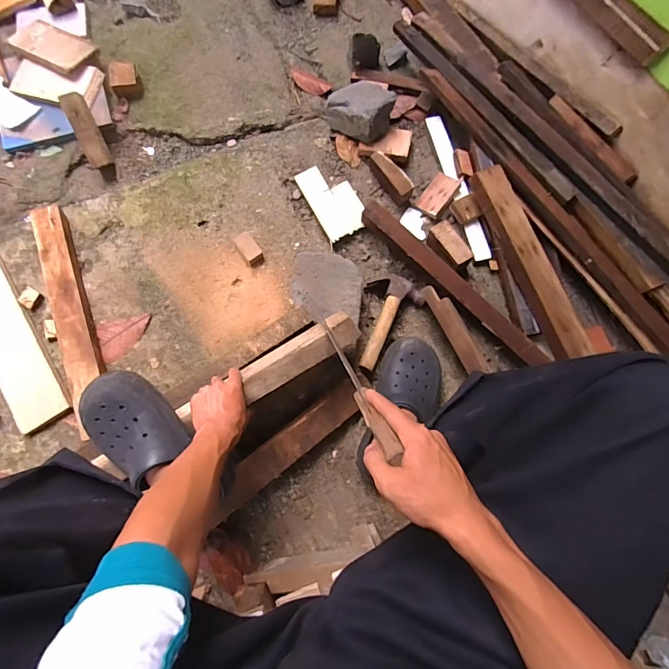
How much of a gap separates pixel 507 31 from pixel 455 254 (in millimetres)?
542

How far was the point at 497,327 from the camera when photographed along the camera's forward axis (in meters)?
0.822

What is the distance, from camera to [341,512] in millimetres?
810

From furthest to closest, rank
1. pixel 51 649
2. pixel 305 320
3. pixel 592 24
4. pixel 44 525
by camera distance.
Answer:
pixel 592 24 → pixel 305 320 → pixel 44 525 → pixel 51 649

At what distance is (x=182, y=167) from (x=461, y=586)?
3.082 feet

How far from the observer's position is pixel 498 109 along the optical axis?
85.2cm

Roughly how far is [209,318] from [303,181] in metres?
0.365

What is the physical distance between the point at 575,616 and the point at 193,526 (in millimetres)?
317

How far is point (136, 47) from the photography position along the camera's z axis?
998 millimetres

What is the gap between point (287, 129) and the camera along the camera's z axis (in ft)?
3.164

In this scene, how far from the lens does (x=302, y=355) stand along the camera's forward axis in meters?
0.675

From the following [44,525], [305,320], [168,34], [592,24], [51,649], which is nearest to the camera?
[51,649]

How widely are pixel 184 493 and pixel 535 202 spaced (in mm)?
830

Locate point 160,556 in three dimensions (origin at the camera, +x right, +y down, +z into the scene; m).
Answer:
(-0.133, 0.169, 0.319)

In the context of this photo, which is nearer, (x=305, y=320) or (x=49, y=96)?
(x=305, y=320)

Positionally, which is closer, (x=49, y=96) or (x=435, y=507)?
(x=435, y=507)

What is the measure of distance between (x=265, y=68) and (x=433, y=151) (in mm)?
466

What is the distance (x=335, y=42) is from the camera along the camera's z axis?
0.993 metres

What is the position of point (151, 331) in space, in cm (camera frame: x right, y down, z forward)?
(-38.0, -0.8, 84.3)

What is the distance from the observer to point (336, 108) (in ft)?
2.877

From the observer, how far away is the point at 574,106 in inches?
33.72

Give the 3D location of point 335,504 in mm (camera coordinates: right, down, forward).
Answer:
(0, 324, 815)

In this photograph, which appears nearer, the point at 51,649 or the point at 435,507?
the point at 51,649
